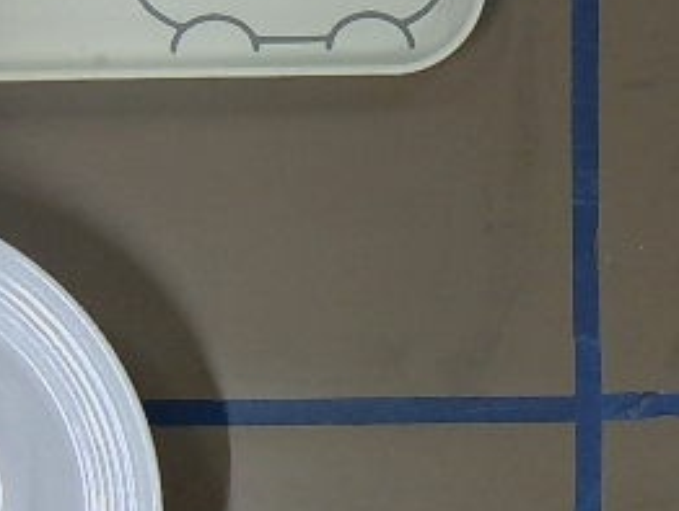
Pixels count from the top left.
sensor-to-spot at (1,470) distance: 468 mm
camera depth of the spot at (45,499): 460 mm
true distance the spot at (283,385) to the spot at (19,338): 94 mm
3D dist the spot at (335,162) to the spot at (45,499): 164 mm
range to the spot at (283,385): 462 mm
